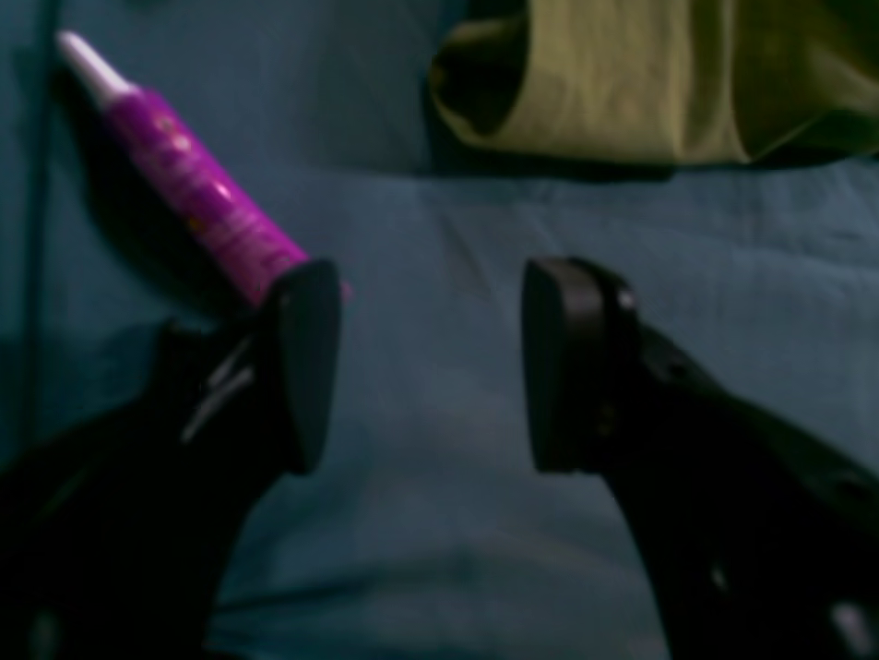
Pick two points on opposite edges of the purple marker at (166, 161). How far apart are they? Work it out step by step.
Actual size ≈ 1.5 cm
Edges: (147, 179), (194, 136)
Size in the image = √((194 − 147)² + (179 − 136)²) = 64 px
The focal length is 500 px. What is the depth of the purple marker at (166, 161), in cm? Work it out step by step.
Distance = focal length × actual size / size in the image = 500 × 1.5 / 64 = 11.7 cm
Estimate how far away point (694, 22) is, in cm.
19.3
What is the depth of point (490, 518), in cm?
16.9
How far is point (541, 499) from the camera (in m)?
0.18
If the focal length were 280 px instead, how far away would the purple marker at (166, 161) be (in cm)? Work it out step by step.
Distance = focal length × actual size / size in the image = 280 × 1.5 / 64 = 6.6 cm
